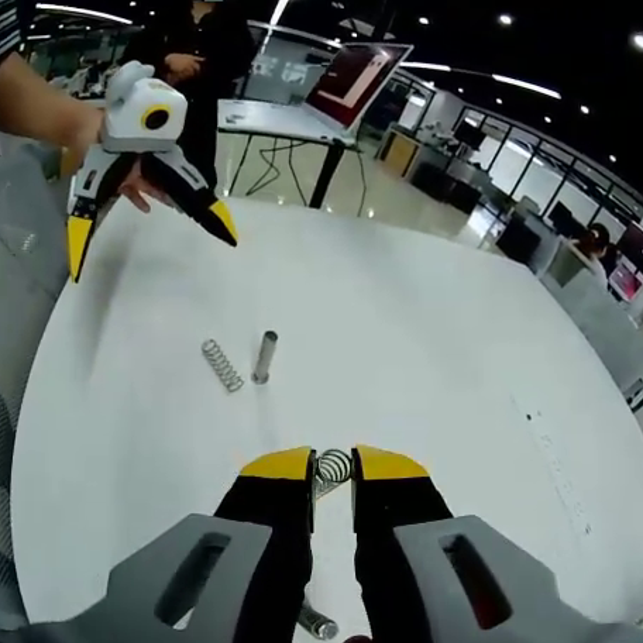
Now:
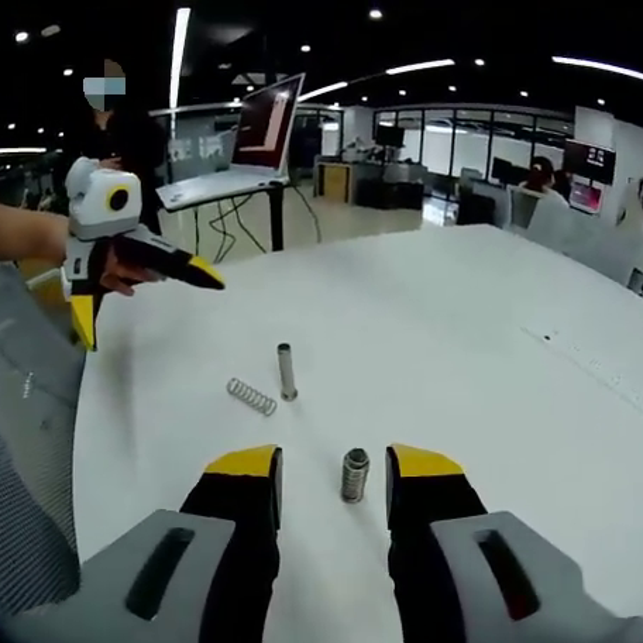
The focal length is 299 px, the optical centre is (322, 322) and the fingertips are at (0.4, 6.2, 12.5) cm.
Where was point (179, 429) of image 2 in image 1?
[141, 372]
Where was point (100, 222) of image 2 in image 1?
[131, 136]
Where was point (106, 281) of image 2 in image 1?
[124, 190]
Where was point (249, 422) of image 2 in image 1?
[212, 391]
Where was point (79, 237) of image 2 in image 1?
[104, 146]
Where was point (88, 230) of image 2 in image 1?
[114, 142]
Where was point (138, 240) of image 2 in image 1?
[167, 164]
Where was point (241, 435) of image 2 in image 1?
[203, 402]
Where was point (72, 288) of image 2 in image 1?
[76, 205]
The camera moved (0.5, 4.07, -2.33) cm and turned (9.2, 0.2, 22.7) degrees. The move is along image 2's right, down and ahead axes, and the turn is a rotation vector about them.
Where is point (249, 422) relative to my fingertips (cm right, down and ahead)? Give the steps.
Same point in image 1: (212, 391)
Lens distortion: small
Corrected for the turn = (212, 391) rotated by (-9.2, -0.2, -22.7) degrees = (251, 484)
Parallax in y = 484 - 422 = 62 px
Pixels from centre = 484 - 322 = 162 px
Depth = (focal length * move down - pixels from centre * move ahead) / parallax = (299 * 4.07 - 162 * (-2.33)) / 62 = (1216.93 - (-377.46)) / 62 = 1594.39 / 62 = 25.7 cm
Right of the camera ≈ -6.7 cm
Down from the camera ≈ 9.2 cm
From the fingertips = (right, down, depth) - fingertips = (-6.7, 9.2, 25.7) - (0.4, 6.2, 12.5) = (-7.1, 3.0, 13.2) cm
Between the fingers? no
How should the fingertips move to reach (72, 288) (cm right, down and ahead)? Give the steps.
Same point in image 1: (76, 205)
Lens distortion: too large to triangulate
Depth by eye ≈ 17.6 cm
Right of the camera ≈ -20.0 cm
Down from the camera ≈ -2.7 cm
From the fingertips = (right, down, depth) - fingertips = (-20.0, -2.7, 17.6) - (0.4, 6.2, 12.5) = (-20.4, -8.9, 5.1) cm
Between the fingers? no
